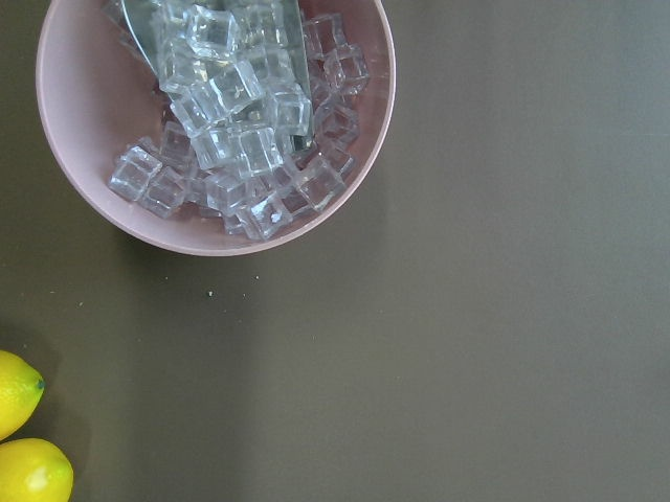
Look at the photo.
Report the point-to-point distance between the surface at (578, 154) and the surface at (332, 198). [centimeters] Round it. Return JSON.
Answer:
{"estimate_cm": 20}
Report the point-to-point distance between the surface at (174, 451) and the surface at (188, 128). [centimeters] Round it. Return JSON.
Answer:
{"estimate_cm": 24}
Report the point-to-point distance between the surface at (447, 202) and the surface at (568, 299). [centimeters] Round it. Return JSON.
Answer:
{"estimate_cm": 12}
